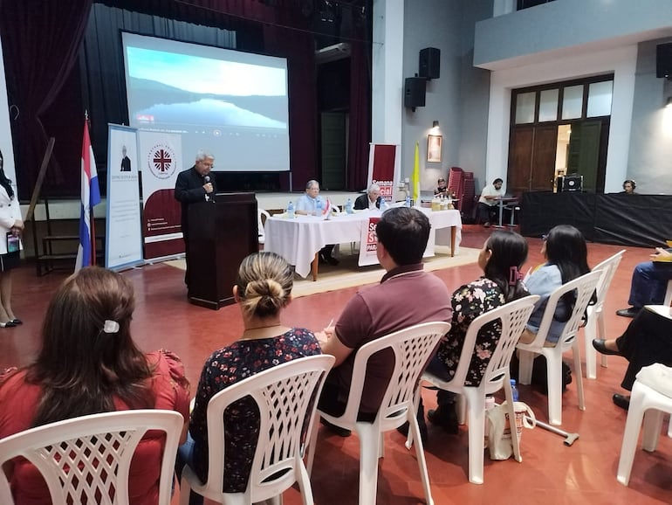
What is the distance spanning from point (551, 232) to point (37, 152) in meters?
5.96

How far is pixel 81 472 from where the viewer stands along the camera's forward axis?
2.98 ft

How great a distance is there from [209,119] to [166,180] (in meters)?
1.47

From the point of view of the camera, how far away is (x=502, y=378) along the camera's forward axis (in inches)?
74.5

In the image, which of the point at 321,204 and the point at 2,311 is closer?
the point at 2,311

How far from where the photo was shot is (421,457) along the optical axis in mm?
1635

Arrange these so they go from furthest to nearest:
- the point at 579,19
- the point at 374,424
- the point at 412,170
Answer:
1. the point at 412,170
2. the point at 579,19
3. the point at 374,424

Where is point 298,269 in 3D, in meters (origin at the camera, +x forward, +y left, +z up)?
(4.77, 0.39, -0.18)

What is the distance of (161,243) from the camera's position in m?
6.28

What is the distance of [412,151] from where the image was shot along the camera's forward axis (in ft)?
32.4

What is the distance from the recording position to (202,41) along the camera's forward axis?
7266 mm

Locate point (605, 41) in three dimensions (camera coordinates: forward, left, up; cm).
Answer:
(802, -467, 366)

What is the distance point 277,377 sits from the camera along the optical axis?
1095 millimetres

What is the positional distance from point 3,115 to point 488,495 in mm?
6144

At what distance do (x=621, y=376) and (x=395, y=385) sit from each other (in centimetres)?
199

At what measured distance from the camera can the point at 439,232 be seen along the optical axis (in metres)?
7.40

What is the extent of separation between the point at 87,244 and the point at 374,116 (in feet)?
21.4

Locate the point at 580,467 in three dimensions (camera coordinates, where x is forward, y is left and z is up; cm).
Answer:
(188, -99, -87)

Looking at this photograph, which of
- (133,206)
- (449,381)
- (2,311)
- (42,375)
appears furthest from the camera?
(133,206)

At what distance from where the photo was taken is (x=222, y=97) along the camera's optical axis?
23.8 ft

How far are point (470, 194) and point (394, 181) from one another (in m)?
2.37

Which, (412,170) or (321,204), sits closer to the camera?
(321,204)
